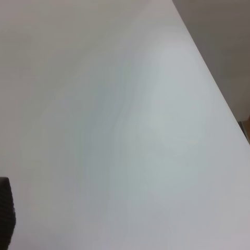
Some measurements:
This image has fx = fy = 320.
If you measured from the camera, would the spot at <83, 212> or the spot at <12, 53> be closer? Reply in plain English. It's the spot at <83, 212>.
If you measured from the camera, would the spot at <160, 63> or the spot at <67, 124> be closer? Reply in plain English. It's the spot at <67, 124>.
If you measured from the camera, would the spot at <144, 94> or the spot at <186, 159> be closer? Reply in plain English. It's the spot at <186, 159>.
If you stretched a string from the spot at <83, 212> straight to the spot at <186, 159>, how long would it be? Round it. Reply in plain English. Best guess: 15 cm.
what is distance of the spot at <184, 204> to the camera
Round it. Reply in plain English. Approximately 37 cm.
